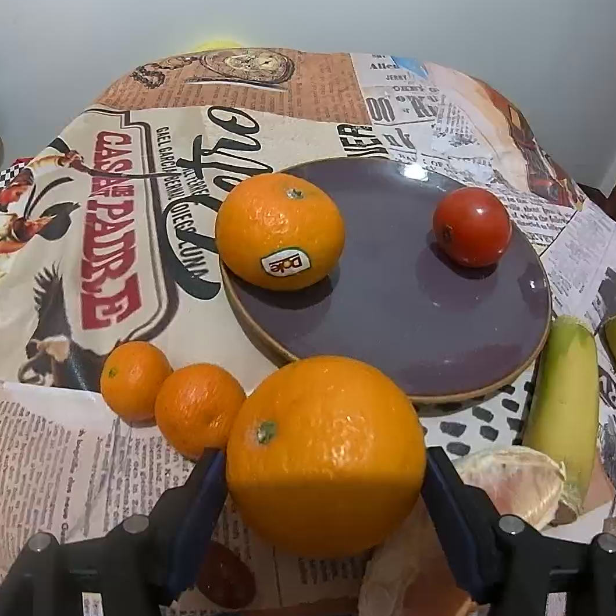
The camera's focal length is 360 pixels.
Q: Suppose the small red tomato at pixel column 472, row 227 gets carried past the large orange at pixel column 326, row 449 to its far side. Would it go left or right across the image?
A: Left.
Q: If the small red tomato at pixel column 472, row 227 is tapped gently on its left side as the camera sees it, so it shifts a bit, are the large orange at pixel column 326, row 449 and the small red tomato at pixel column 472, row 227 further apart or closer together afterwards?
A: Further apart.
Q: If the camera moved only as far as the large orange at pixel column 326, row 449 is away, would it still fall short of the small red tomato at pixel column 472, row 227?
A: Yes.
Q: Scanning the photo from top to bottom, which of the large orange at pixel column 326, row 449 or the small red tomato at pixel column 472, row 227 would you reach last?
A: The large orange.
